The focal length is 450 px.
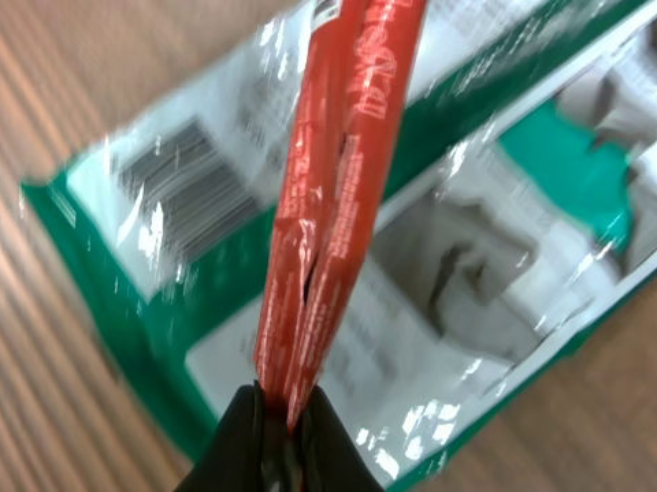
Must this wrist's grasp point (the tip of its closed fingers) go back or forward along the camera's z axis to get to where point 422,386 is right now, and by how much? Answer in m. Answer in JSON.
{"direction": "forward", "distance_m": 0.025}

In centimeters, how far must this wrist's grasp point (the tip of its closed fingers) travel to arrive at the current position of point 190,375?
4.0

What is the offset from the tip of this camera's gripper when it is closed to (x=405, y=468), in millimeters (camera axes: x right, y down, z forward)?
(30, 23, 23)

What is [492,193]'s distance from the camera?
126 millimetres

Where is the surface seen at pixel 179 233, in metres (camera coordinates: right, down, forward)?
(-0.043, -0.004, 0.125)

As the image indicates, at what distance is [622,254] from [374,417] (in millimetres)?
77

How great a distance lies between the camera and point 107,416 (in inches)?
5.21

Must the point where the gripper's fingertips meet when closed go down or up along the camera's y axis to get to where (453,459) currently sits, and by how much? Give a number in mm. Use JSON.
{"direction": "down", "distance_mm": 26}

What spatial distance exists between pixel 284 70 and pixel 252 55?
0.48 inches

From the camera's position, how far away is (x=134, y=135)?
0.432ft

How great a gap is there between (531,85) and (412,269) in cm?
6.3

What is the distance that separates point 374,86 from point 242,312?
0.226 feet

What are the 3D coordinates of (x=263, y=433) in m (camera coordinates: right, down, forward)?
(-0.012, 0.035, 0.081)

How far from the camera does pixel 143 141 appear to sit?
0.13 meters

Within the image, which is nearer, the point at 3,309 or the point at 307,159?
the point at 307,159

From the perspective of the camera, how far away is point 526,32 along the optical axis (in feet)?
0.44

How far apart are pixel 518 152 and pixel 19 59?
0.17 meters

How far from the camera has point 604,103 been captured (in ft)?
0.42

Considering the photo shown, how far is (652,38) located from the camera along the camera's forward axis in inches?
5.19

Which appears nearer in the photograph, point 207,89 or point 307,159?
point 307,159

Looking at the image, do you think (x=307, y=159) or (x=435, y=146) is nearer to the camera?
(x=307, y=159)

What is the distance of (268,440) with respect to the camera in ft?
0.28

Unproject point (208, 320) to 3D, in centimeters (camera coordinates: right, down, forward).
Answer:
(-3.4, 2.1, 12.3)

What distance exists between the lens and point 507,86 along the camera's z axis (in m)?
0.13

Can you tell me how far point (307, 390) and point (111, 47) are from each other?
0.14m
